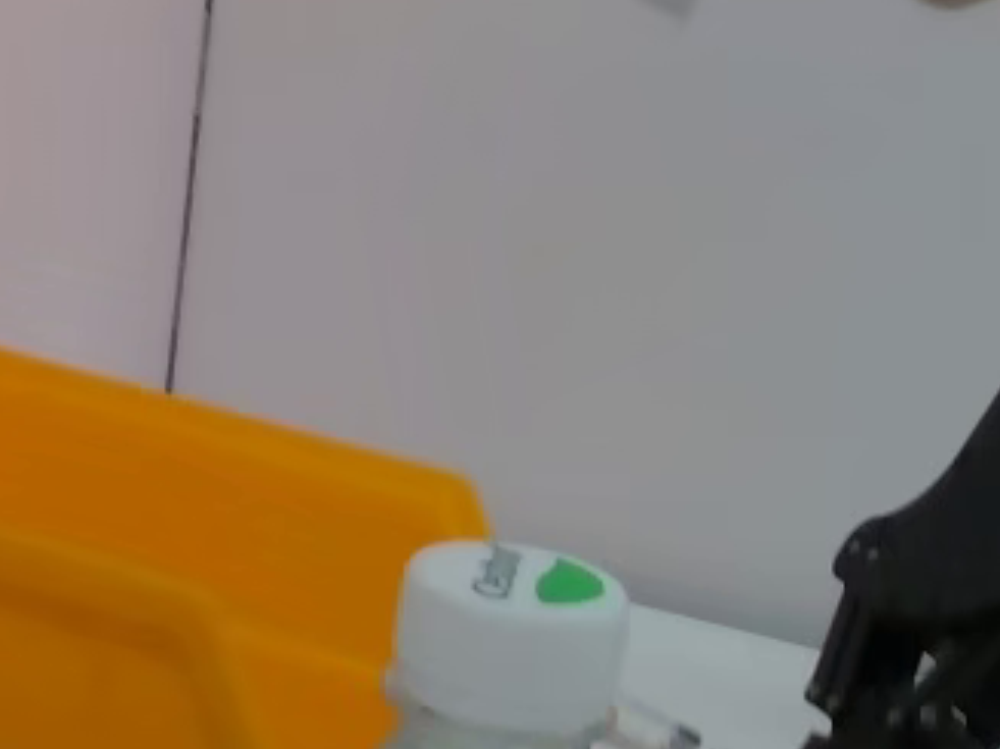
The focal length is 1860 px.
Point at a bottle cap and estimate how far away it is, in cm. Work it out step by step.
Pixel: (506, 631)
Opposite edges: (398, 621), (622, 653)
Size in pixels = √((622 - 398)² + (653 - 621)²) = 226 px
Actual size ≈ 3.0 cm
Depth = focal length · actual size / size in pixels = 1860 · 3.0 / 226 = 24.7 cm
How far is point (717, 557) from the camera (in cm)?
86.5
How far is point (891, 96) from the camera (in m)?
0.792
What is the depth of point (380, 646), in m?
0.537
